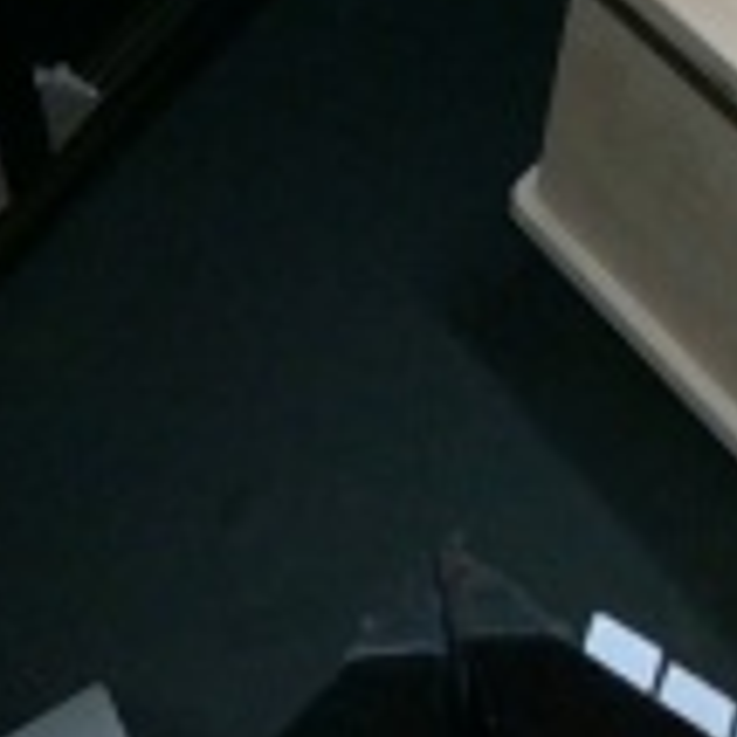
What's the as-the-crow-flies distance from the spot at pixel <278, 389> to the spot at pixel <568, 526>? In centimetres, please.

Roughly 10.5 centimetres.

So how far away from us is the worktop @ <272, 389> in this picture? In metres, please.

Roughly 0.376 metres.

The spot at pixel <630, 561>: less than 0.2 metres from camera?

No.

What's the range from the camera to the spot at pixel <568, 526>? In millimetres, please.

Roughly 356 millimetres.

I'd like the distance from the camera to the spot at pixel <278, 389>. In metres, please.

Roughly 0.376 metres.

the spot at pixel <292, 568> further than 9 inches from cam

Yes.

